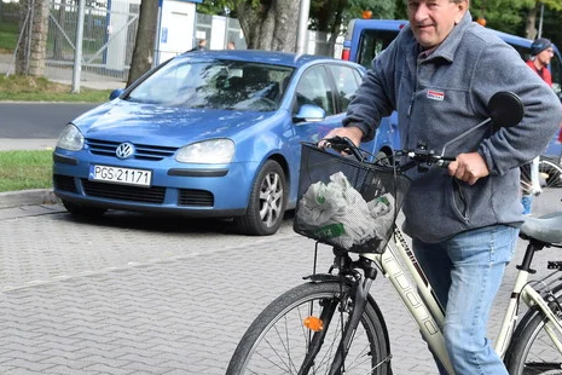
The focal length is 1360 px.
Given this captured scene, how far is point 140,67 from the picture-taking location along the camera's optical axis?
120ft

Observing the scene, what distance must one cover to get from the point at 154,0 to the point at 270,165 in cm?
2568

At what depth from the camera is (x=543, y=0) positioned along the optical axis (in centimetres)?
6026

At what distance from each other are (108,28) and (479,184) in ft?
152

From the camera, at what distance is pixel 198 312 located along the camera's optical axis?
837 cm

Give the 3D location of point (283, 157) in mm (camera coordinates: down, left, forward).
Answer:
(-270, -24, 12501)

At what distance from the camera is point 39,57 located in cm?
3977

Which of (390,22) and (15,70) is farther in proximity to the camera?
(15,70)

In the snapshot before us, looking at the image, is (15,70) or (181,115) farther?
(15,70)

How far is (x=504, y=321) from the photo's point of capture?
5.12m

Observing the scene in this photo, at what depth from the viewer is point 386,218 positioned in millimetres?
4568

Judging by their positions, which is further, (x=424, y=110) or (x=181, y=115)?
(x=181, y=115)

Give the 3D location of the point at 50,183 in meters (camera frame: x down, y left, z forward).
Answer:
(-0.04, 2.32, 13.93)

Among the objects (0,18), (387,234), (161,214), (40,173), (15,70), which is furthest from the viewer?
(0,18)

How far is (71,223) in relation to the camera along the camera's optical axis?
12154 millimetres

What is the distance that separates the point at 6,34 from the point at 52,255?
49.3m

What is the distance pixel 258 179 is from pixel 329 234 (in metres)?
7.70

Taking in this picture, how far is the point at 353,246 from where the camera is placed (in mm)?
4542

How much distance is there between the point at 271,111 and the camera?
12.7 m

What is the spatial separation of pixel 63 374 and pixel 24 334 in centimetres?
87

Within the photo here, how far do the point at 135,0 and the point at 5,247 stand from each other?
145 feet

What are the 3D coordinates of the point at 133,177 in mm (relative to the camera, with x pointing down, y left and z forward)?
(-83, 1234, 11574)

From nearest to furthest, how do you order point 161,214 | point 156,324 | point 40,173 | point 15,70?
point 156,324 → point 161,214 → point 40,173 → point 15,70
